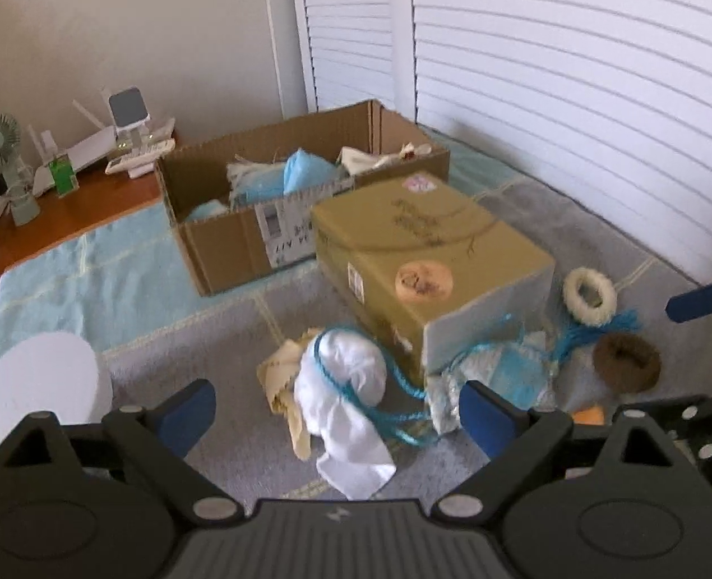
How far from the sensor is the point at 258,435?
216 mm

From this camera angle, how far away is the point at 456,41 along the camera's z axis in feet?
1.42

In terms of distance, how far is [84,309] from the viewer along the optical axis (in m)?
0.30

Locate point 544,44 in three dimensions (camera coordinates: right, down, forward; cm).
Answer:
(19.1, -24.2, 33.2)

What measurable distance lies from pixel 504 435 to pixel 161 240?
14.06 inches

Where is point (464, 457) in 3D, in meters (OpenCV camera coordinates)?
(0.056, 0.085, 0.196)

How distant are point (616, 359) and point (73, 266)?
46.8cm

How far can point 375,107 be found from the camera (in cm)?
40.0

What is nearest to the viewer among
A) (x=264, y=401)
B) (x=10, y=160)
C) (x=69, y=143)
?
(x=264, y=401)

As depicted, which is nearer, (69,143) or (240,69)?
(69,143)

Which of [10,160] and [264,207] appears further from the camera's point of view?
[10,160]

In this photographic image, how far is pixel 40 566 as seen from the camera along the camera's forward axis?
0.04m

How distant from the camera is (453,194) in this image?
271 mm

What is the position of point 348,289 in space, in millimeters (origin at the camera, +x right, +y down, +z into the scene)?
(-4, 0, 264)

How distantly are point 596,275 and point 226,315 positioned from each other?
0.877 feet

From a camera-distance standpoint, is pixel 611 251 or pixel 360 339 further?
pixel 611 251

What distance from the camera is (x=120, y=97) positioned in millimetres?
602

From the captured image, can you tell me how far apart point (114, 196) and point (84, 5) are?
0.48 metres

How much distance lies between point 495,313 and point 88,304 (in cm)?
31.7

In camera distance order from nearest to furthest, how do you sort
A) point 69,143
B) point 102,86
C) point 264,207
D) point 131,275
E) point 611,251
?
point 264,207, point 611,251, point 131,275, point 102,86, point 69,143

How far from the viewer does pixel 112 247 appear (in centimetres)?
36.7

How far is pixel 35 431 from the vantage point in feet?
0.24

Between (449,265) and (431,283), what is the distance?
0.02m
